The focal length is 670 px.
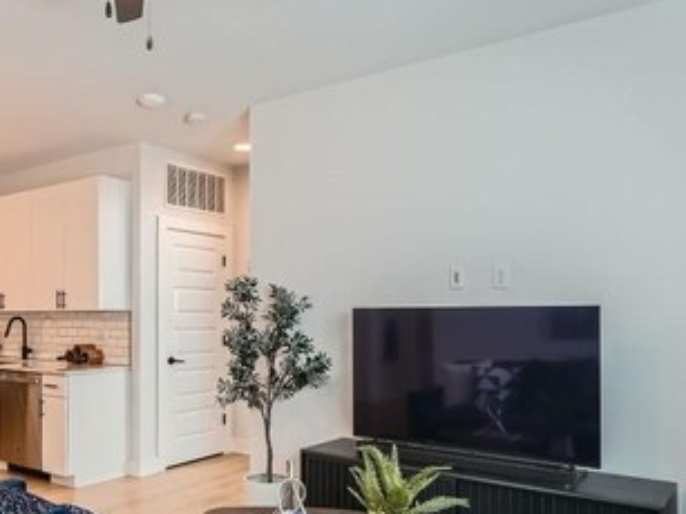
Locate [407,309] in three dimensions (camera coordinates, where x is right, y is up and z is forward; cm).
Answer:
(33, -29, 361)

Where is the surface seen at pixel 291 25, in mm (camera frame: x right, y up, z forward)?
(-275, 1133, 3413)

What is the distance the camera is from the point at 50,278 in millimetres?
5416

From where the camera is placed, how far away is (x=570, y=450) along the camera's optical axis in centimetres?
308

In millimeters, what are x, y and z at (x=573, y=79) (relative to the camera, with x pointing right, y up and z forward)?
(1102, 855, 3550)

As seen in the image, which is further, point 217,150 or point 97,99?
point 217,150

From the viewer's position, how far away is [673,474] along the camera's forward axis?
3.13 m

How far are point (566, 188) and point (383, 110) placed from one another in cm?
117

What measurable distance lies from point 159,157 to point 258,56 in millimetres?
2048

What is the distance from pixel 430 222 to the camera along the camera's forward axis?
12.7 feet

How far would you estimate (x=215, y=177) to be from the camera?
6069 millimetres

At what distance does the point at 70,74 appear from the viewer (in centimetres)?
387

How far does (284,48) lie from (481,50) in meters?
1.05

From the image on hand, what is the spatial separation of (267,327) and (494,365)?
1.47m

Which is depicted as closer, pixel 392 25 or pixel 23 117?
pixel 392 25

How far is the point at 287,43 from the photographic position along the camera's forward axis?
3623 millimetres

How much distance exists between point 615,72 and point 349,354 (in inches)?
79.1

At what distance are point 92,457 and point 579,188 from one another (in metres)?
3.86

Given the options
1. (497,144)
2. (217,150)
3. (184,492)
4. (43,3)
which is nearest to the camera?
(43,3)

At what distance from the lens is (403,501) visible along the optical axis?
6.51 ft

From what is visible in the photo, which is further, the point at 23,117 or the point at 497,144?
the point at 23,117

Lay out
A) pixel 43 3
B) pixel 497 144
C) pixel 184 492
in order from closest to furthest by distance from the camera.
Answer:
pixel 43 3 → pixel 497 144 → pixel 184 492

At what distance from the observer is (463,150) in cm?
381
